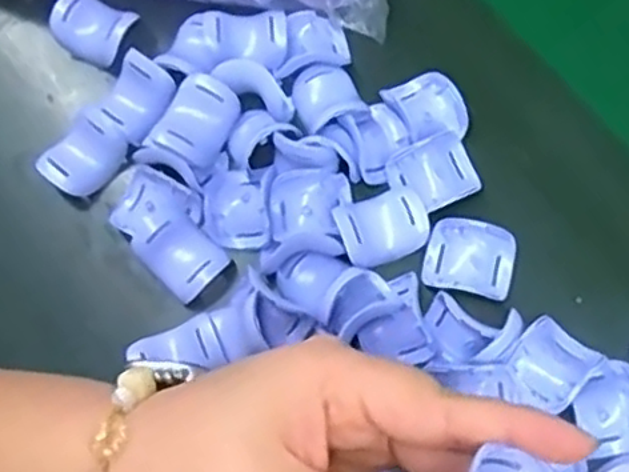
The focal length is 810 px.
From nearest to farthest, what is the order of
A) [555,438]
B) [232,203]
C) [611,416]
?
[555,438] → [611,416] → [232,203]

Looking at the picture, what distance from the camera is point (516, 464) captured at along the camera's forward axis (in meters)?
0.241

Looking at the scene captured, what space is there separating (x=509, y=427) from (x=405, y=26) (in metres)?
0.219

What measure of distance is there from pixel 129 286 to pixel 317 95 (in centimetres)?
12.2

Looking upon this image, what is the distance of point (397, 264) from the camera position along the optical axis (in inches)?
14.20

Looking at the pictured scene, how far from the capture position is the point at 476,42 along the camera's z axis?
0.374 m

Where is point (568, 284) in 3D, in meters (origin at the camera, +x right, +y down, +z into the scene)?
(0.112, 0.021, 0.354)

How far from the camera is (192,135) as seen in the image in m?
0.368

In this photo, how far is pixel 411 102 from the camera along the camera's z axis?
0.379 m

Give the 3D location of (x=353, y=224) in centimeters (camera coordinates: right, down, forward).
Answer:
(1.7, -0.5, 35.1)

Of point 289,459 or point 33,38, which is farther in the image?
point 33,38

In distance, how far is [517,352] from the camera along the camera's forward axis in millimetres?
330

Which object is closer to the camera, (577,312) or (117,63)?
(577,312)

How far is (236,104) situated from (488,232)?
5.08 inches

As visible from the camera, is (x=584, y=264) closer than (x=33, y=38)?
Yes

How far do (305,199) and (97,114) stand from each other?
107 millimetres

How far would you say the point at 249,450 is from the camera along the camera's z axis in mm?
242

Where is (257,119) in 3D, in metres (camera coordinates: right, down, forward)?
(-0.026, -0.055, 0.381)

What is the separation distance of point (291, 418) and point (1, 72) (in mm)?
264

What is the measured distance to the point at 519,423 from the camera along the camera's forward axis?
23.3cm

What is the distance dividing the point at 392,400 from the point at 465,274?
12.5 centimetres

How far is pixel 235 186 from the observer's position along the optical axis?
37.3 cm

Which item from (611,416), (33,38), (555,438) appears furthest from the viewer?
(33,38)
